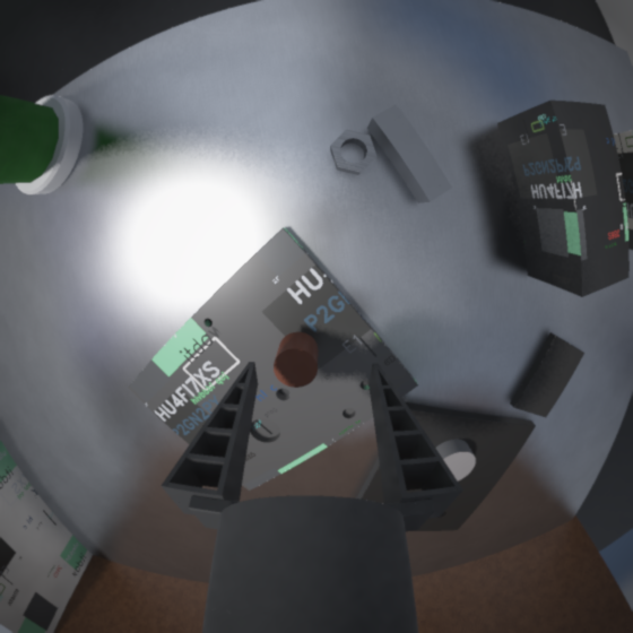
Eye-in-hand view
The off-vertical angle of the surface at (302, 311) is 90°.
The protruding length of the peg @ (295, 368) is 2.8 cm.
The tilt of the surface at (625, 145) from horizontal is 68°.
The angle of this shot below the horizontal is 72°.
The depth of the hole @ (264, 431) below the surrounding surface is 0.7 cm.
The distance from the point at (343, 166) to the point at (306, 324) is 10.7 cm.
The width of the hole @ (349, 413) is 1.1 cm.
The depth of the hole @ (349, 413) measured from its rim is 0.6 cm.
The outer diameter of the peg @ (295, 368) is 2.8 cm.
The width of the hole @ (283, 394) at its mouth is 1.1 cm.
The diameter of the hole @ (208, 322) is 0.7 cm.
